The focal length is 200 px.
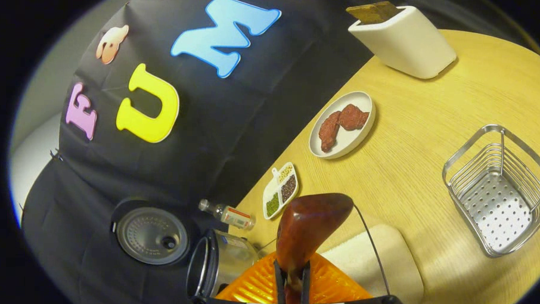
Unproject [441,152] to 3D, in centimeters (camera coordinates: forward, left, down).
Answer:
(19.8, -25.2, -0.7)

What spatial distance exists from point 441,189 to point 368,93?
1.215 ft

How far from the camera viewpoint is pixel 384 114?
1.175ft

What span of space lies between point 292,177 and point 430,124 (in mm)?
394

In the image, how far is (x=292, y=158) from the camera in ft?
2.100

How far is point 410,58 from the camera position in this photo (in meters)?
0.231

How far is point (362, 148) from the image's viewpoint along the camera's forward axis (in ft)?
1.211

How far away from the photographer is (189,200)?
2.951 feet

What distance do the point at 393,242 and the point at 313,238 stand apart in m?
0.194

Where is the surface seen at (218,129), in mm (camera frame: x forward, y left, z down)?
(759, 212, -106)

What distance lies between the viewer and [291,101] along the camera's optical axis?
2.351 feet

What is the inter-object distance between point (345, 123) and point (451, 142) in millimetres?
282

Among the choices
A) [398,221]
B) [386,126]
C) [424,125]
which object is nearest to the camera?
[398,221]

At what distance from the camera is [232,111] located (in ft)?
2.395

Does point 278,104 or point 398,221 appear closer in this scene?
point 398,221

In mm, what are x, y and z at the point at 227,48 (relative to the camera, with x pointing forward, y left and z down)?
(614, 174, -448)

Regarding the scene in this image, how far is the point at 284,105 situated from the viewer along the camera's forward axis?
2.375ft

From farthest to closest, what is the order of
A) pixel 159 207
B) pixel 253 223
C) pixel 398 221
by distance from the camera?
1. pixel 253 223
2. pixel 159 207
3. pixel 398 221

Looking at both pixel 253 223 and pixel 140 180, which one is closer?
pixel 253 223

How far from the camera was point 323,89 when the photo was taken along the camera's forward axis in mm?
694

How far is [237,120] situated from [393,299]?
75.6 centimetres

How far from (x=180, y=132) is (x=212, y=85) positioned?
0.258 meters

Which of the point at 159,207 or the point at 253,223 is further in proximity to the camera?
the point at 253,223
